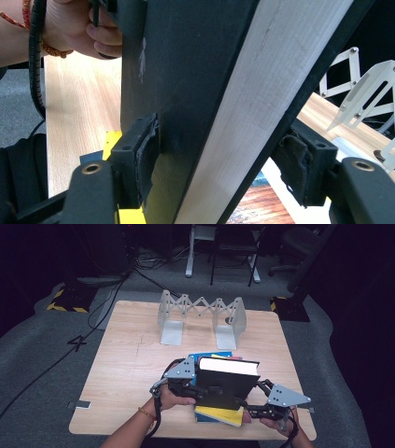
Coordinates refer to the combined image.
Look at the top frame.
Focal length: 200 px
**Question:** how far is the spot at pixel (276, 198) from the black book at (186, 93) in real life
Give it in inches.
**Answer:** around 6.2 inches

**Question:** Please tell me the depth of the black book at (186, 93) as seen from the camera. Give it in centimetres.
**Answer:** around 7.0 centimetres

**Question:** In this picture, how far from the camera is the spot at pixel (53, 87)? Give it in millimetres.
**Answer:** around 355 millimetres

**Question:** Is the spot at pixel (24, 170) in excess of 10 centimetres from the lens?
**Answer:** yes

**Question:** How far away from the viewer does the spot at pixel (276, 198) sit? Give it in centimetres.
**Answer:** around 18.1 centimetres

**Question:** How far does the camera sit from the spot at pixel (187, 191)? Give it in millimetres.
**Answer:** around 77 millimetres

